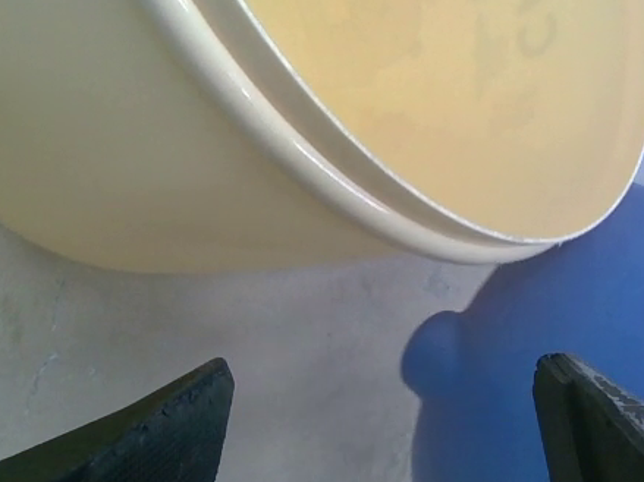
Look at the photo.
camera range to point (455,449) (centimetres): 22.1
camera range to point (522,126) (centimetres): 26.0
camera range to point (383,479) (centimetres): 44.7
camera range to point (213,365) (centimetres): 14.2
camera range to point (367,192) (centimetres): 14.1
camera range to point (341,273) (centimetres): 44.7
